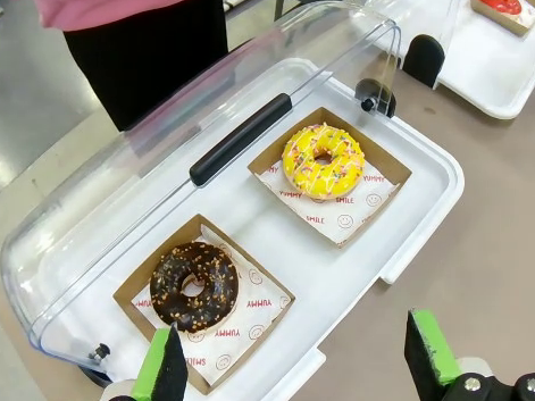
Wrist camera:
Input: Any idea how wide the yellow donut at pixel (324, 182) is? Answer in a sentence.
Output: The span of the yellow donut at pixel (324, 182) from edge to edge is 9 cm.
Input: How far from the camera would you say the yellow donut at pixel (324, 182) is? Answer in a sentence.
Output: In this image, the depth of the yellow donut at pixel (324, 182) is roughly 45 cm.
